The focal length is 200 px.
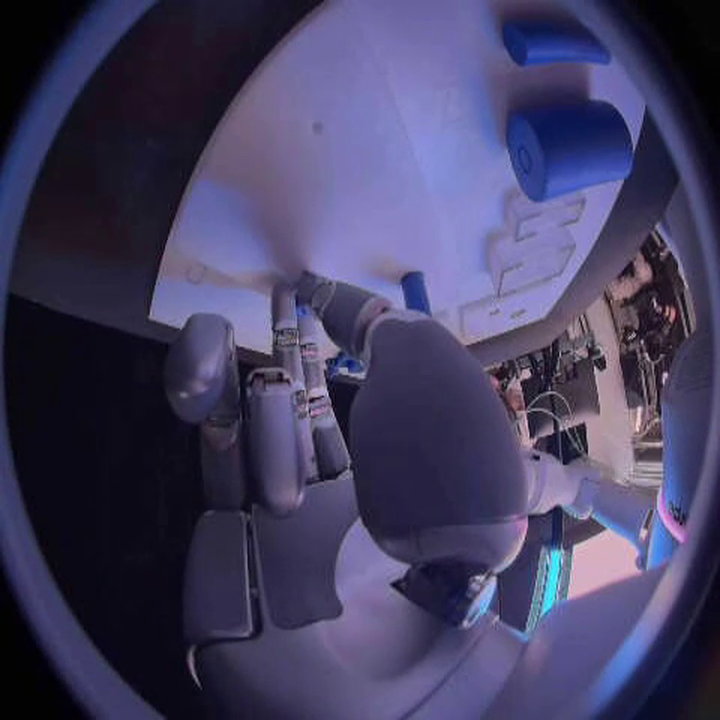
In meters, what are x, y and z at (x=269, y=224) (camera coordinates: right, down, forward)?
(-0.042, -0.053, 0.086)

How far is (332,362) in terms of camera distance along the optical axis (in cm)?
28.9

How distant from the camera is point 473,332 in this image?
0.881ft

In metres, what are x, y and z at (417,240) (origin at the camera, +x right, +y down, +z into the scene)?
(0.039, -0.059, 0.114)

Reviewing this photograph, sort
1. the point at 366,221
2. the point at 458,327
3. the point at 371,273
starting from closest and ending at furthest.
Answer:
the point at 366,221 → the point at 371,273 → the point at 458,327

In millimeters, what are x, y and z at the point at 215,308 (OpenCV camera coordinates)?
(-112, -33, 138)

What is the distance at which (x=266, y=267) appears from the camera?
110 millimetres

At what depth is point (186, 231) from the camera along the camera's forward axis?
72 mm

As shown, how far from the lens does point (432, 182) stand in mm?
81

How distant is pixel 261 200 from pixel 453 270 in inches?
5.48

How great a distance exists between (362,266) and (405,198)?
0.047m

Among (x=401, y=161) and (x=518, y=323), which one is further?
(x=518, y=323)

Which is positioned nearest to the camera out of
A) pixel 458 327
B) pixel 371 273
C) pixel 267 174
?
pixel 267 174

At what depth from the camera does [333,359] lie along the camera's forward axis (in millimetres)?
287

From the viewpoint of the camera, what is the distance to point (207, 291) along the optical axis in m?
0.120

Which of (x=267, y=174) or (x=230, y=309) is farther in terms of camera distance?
(x=230, y=309)

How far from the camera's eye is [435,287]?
16.2 centimetres

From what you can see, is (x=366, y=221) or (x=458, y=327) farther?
(x=458, y=327)

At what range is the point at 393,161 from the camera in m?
0.072

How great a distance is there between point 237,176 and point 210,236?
0.032 metres

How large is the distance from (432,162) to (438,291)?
0.106 m

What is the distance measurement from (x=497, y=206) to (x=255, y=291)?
164 mm

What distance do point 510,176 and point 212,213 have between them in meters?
0.153
